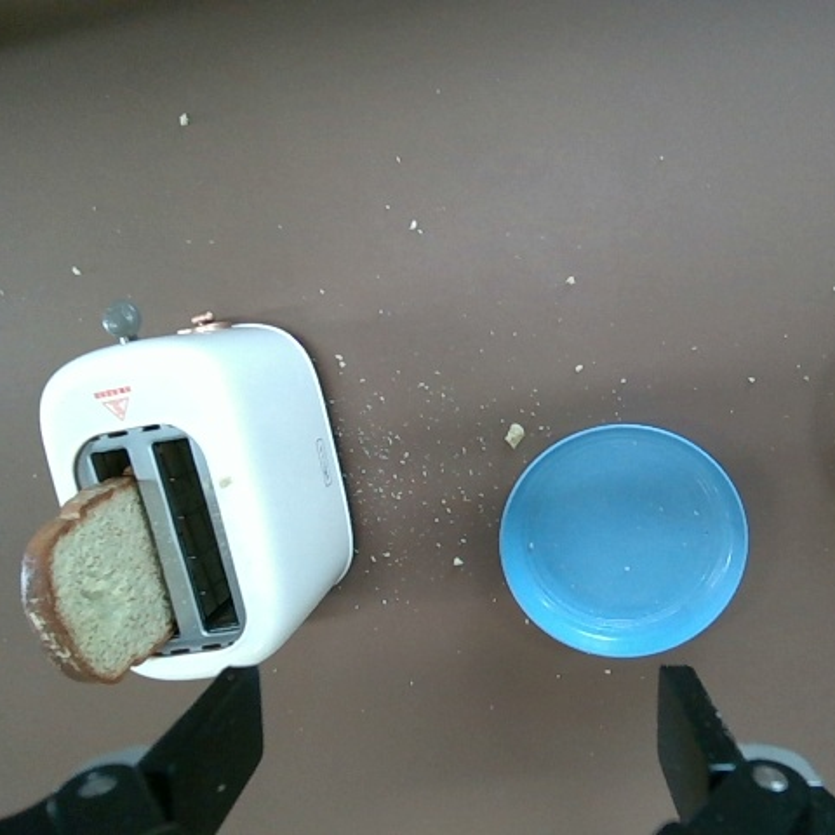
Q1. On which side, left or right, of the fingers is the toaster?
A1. left

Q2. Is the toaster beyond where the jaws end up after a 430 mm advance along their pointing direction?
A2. no

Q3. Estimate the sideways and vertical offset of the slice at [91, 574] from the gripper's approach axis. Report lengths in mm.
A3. left by 227 mm and down by 42 mm

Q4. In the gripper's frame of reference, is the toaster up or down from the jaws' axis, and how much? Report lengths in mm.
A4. up by 46 mm

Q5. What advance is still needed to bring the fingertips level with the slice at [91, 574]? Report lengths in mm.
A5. 215 mm

